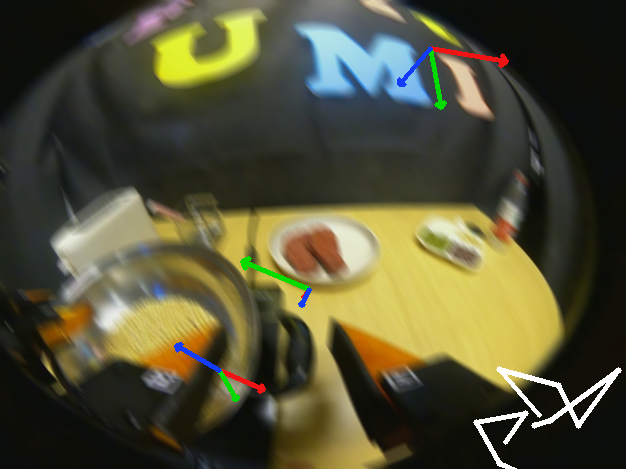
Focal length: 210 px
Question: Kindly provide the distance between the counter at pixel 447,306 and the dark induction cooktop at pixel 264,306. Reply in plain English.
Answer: Roughly 11.8 inches in a straight line.

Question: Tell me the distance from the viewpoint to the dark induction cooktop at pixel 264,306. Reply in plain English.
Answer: Looks like 9.5 inches.

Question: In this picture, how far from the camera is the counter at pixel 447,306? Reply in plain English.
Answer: The depth is 11.3 inches.

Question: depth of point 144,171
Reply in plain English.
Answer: Estimated at 18.0 inches.

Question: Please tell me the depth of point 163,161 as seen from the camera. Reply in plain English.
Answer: The camera is 18.1 inches from point 163,161.

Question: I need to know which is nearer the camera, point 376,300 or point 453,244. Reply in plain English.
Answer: Point 376,300 is nearer.

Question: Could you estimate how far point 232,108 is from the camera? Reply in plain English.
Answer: Point 232,108 sits about 16.1 inches away.

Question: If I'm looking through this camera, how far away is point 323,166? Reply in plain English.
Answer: 21.1 inches, roughly.

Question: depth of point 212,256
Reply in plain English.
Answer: 7.5 inches, roughly.

